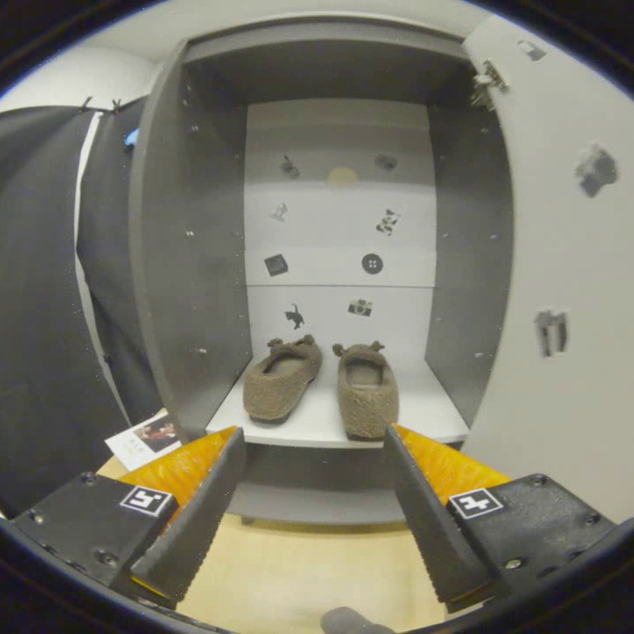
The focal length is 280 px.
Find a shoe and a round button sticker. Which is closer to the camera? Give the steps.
Shoe: pixel (364, 416), depth ≈ 28.4 cm
Round button sticker: pixel (372, 262), depth ≈ 48.0 cm
Comparison: 28.4 < 48.0
Closer to the camera: shoe
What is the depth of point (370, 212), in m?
0.456
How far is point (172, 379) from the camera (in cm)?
27.2
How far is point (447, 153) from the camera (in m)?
0.337
